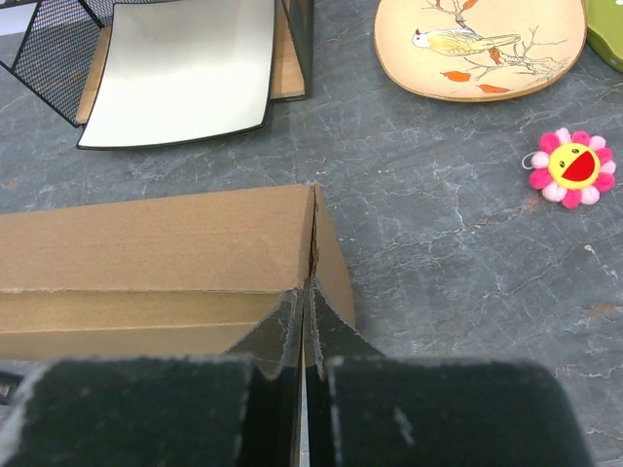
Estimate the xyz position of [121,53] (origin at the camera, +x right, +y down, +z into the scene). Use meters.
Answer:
(-0.229, -0.220, 0.456)

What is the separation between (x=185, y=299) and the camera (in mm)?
149

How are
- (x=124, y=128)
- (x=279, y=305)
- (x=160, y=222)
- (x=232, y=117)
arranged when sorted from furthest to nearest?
(x=124, y=128) → (x=232, y=117) → (x=160, y=222) → (x=279, y=305)

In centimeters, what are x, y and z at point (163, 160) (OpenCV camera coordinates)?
(-16.5, -8.4, 42.5)

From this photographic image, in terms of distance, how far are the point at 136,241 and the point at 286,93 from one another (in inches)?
11.45

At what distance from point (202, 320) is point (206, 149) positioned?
30.6 cm

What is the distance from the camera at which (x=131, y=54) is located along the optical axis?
454 millimetres

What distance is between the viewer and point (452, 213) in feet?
1.106

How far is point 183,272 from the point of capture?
14.6 cm

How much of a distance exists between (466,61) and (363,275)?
0.242 m

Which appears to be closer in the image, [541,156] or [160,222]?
[160,222]

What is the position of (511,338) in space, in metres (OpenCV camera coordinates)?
(0.156, 0.080, 0.293)

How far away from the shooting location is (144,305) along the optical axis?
0.500 feet

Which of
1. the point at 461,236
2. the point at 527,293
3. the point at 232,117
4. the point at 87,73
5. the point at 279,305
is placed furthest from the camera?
the point at 87,73

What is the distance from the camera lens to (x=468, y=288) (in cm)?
31.2

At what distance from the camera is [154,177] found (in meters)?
0.419

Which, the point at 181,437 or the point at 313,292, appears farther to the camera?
the point at 313,292

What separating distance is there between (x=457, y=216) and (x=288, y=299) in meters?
0.259

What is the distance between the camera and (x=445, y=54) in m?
0.388

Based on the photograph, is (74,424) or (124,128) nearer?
(74,424)

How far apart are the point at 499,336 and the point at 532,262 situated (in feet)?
0.223

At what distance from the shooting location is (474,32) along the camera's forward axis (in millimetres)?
390

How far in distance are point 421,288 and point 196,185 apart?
0.820 ft
